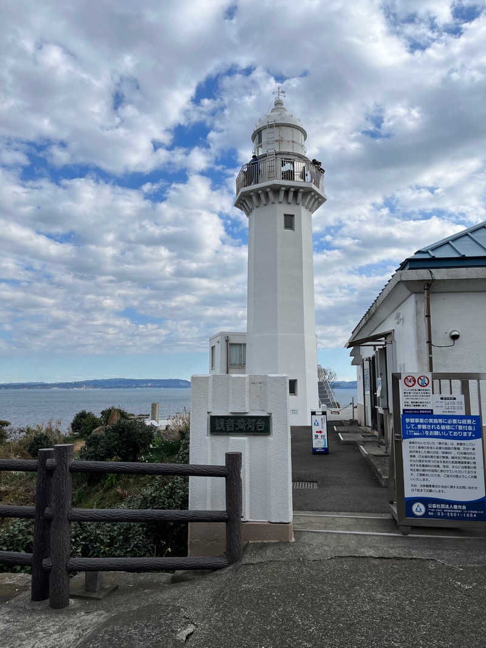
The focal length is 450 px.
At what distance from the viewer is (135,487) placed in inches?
426

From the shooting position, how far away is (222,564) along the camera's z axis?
4066 mm

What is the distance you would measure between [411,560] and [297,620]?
5.46 ft

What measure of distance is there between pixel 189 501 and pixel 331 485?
451cm

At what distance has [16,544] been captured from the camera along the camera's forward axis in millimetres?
6469

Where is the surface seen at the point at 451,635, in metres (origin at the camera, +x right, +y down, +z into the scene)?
(1.37, 2.05, 2.96)

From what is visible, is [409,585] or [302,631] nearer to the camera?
[302,631]

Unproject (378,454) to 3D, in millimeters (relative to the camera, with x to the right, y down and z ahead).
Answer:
(3119, 3007, 10344)

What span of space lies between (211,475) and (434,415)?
279cm

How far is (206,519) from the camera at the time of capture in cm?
399

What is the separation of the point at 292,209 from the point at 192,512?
20.6 m

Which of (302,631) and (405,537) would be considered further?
(405,537)

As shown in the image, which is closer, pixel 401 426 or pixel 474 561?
pixel 474 561

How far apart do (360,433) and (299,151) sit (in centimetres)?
1533

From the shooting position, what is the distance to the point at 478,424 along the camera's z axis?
5125 mm

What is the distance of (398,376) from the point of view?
17.9 ft

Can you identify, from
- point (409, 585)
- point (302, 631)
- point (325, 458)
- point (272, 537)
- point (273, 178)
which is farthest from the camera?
point (273, 178)

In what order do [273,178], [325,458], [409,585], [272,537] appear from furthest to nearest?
[273,178] > [325,458] > [272,537] > [409,585]

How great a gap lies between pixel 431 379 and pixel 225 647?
3678mm

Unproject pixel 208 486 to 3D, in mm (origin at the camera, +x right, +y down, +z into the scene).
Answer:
(-369, 1748, 4844)

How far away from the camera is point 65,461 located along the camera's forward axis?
3777mm

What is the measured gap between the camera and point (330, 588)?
3.64 meters

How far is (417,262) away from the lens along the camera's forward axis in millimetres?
9078
